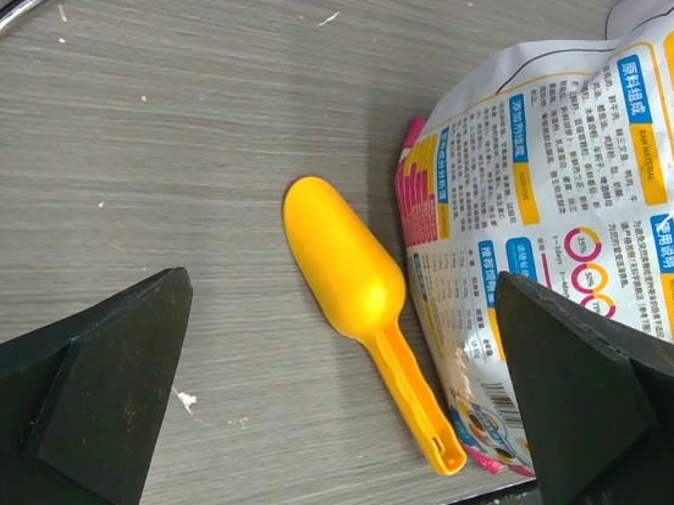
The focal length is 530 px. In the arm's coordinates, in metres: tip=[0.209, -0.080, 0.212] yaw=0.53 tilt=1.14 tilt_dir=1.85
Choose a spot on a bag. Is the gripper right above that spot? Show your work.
Bag: at (633, 168)
Going straight down, the gripper lands at: (181, 302)
Error right in the picture ≈ 0.168 m
Error up in the picture ≈ 0.061 m
Picture right, in the arm's axes = (cos(yaw), sin(yaw)) = (cos(0.53), sin(0.53)) = (0.863, 0.506)
Picture up, in the arm's axes = (-sin(yaw), cos(yaw)) = (-0.506, 0.863)
Move = error right × picture right + error up × picture up = 0.168 × (0.863, 0.506) + 0.061 × (-0.506, 0.863) = (0.114, 0.138) m
Goal = tip + move = (0.209, -0.080) + (0.114, 0.138) = (0.323, 0.058) m
Distance to move = √(0.114² + 0.138²) = 0.179 m
Lined up (within 0.02 m)? 0.179 ≥ 0.02, so no
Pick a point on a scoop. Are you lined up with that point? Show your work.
Scoop: at (352, 272)
Going straight down, the gripper lands at: (181, 302)
Error right in the picture ≈ 0.100 m
Error up in the picture ≈ 0.021 m
Picture right, in the arm's axes = (cos(yaw), sin(yaw)) = (cos(0.53), sin(0.53)) = (0.863, 0.506)
Picture up, in the arm's axes = (-sin(yaw), cos(yaw)) = (-0.506, 0.863)
Move = error right × picture right + error up × picture up = 0.100 × (0.863, 0.506) + 0.021 × (-0.506, 0.863) = (0.076, 0.069) m
Goal = tip + move = (0.209, -0.080) + (0.076, 0.069) = (0.285, -0.011) m
Distance to move = √(0.076² + 0.069²) = 0.103 m
Lined up (within 0.02 m)? 0.103 ≥ 0.02, so no
